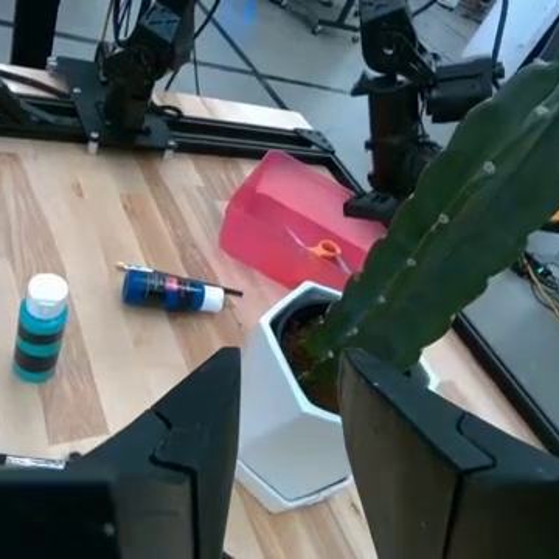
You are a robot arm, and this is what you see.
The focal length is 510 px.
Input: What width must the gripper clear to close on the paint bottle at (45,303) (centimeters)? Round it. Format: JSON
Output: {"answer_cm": 3}
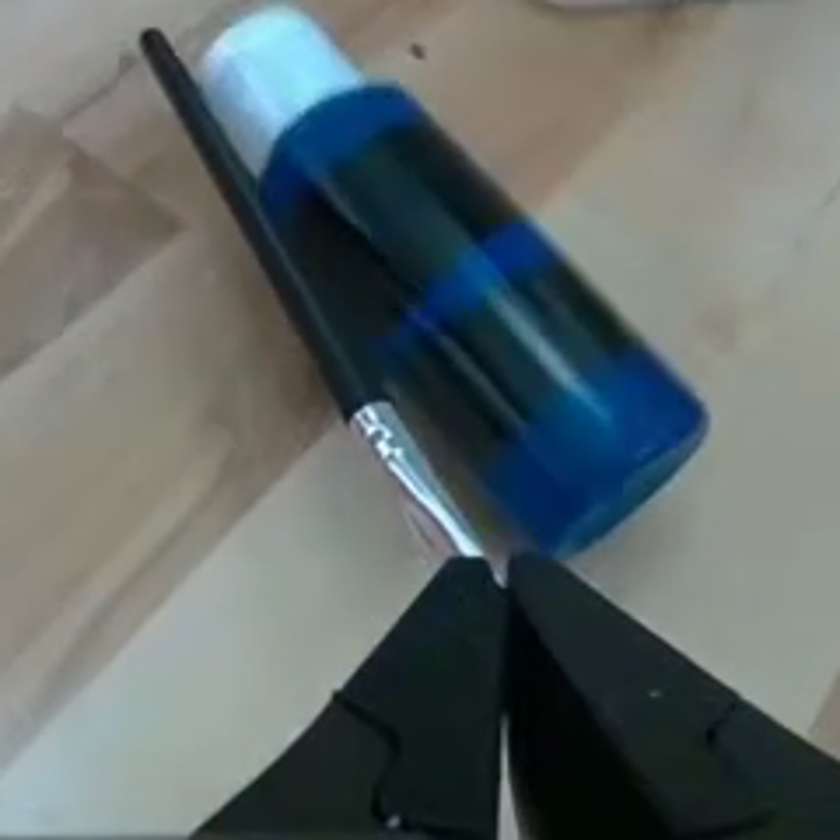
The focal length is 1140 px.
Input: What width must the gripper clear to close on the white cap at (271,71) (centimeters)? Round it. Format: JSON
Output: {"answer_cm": 2}
